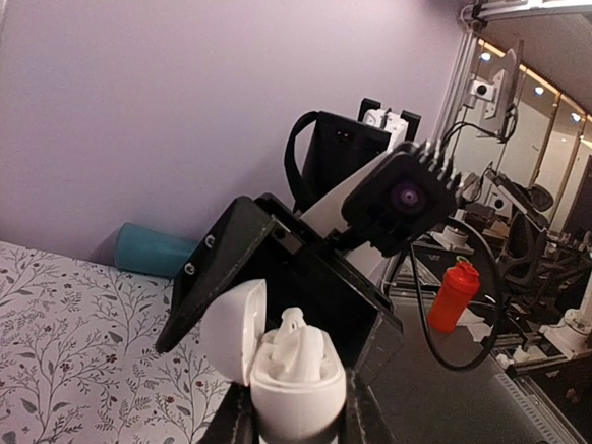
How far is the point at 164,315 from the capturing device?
0.59m

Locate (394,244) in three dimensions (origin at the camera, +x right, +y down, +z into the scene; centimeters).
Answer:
(4.7, 1.1, 16.1)

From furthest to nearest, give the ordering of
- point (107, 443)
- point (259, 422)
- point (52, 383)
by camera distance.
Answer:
point (52, 383)
point (107, 443)
point (259, 422)

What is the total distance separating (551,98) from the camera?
369.3 centimetres

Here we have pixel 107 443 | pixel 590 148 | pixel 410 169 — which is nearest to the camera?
pixel 410 169

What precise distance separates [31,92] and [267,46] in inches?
20.08

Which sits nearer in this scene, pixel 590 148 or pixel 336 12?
pixel 336 12

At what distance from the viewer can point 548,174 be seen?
3.83 metres

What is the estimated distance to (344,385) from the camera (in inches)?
3.08

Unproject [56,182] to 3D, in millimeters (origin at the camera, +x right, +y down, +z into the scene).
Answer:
(-522, -82, 630)

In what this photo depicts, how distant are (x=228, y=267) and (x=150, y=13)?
0.64 meters

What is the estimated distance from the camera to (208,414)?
419 millimetres

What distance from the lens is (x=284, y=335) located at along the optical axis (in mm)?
81

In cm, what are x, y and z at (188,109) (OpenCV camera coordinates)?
(-21.2, -22.1, 63.7)

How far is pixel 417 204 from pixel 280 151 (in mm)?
587

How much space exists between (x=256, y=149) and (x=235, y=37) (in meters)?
0.23

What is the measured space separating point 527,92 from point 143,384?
5.06m

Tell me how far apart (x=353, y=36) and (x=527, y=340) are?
88.7 centimetres

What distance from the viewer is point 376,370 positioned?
0.15m

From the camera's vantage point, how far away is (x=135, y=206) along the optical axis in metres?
0.69

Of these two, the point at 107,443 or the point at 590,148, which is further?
the point at 590,148

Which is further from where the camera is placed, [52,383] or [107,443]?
[52,383]

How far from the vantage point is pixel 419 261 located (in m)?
1.20
